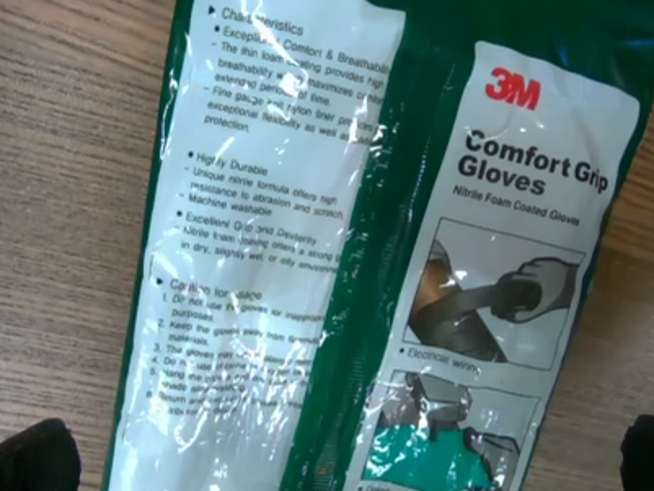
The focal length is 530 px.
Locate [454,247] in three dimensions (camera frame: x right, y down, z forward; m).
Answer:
(0.036, 0.001, 0.149)

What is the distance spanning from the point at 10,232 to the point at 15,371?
41 millimetres

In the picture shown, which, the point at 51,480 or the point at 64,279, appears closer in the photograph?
the point at 51,480

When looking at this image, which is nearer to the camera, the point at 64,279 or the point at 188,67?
the point at 188,67

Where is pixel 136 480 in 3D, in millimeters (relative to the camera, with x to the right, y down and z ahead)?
(-56, 70, 158)

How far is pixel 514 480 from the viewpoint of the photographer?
169 mm

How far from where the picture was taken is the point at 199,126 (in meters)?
0.137

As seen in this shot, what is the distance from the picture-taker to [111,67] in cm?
14.5

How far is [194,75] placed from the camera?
0.135 m

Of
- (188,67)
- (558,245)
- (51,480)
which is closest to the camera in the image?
(51,480)

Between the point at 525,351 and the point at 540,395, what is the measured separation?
1.8 centimetres

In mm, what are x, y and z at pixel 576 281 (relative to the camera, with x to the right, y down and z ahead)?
(77, 11, 159)

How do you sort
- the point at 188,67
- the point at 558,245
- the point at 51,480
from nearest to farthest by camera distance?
1. the point at 51,480
2. the point at 188,67
3. the point at 558,245

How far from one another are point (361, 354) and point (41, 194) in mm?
99

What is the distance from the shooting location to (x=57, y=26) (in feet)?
0.465

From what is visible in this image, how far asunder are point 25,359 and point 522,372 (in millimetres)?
148

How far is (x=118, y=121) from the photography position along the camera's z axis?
14.7 centimetres

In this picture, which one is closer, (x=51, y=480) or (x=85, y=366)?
(x=51, y=480)

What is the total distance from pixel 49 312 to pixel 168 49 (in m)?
0.082

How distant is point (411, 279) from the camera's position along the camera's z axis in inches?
5.89

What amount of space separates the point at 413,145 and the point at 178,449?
0.110 m

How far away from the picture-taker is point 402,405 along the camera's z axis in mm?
158

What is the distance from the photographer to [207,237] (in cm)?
14.1
